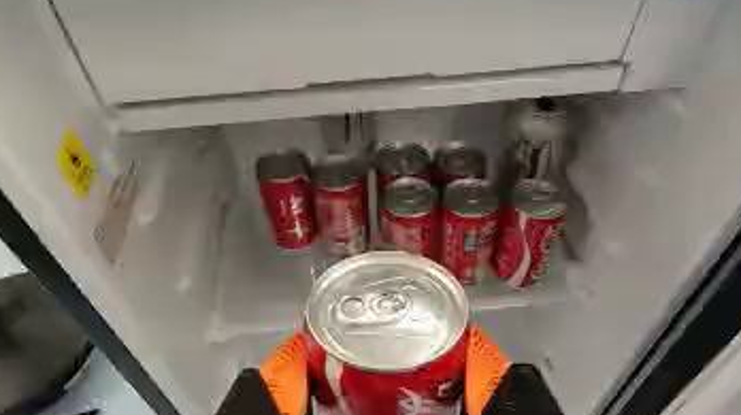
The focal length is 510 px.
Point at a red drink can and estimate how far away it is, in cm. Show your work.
Pixel: (388, 316)
Edge pixels: (311, 383), (460, 383)
Size in the image = 460 - 311 = 149 px
Physical size ~ 4.2 cm
Depth = focal length * physical size / size in the image = 510 * 4.2 / 149 = 14.4 cm
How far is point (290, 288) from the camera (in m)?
0.537
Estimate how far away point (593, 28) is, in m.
0.310
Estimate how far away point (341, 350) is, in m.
0.137
